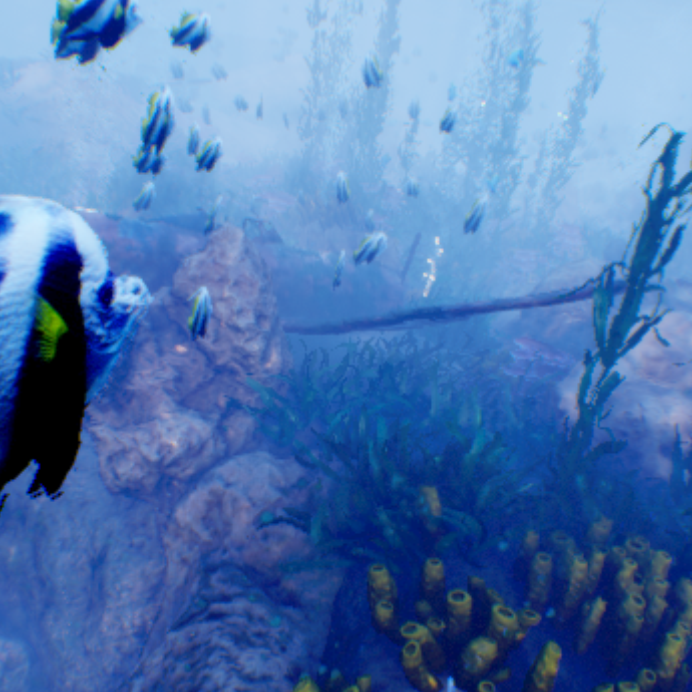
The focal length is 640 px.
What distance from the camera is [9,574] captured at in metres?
9.62

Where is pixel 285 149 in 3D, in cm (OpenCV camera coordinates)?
(-350, -1120, 3753)

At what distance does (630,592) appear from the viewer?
4724 mm

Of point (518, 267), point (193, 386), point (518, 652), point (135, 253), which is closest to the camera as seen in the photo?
point (518, 652)

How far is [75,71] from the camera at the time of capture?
24329mm

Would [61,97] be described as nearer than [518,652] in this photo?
No

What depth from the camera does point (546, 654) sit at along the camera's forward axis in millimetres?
3830

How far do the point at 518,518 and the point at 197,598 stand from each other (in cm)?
344

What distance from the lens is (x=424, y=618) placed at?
4776 millimetres

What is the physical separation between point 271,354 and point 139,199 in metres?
3.12

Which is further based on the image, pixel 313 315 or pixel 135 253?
pixel 313 315

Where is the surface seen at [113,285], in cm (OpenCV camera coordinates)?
(-38, -10, 106)

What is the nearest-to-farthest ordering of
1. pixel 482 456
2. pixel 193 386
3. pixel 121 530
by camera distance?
pixel 482 456, pixel 121 530, pixel 193 386

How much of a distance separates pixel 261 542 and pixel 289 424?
92.4 inches

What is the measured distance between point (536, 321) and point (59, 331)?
11.9 meters

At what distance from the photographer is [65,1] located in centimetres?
378

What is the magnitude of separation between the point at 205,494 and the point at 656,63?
87590 millimetres

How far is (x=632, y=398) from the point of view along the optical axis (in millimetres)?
8403

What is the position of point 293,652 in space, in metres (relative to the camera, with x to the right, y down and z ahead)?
(-0.42, 2.45, 4.99)

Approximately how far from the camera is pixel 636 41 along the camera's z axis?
63195 mm

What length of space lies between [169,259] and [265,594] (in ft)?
20.1

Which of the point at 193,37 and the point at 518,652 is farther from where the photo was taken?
the point at 193,37

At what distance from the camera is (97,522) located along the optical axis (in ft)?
27.3
